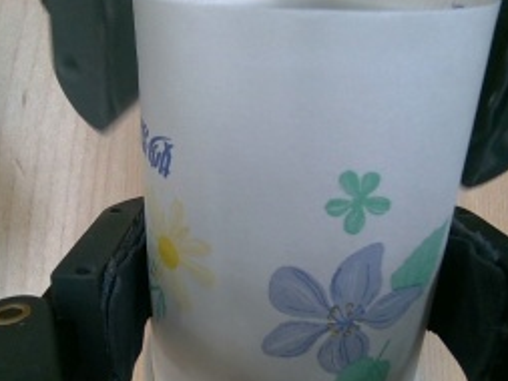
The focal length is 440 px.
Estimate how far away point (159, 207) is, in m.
0.062
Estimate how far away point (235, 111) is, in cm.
4.8
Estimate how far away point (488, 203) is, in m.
0.189
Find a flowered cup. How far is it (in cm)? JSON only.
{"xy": [312, 77], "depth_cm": 4.5}
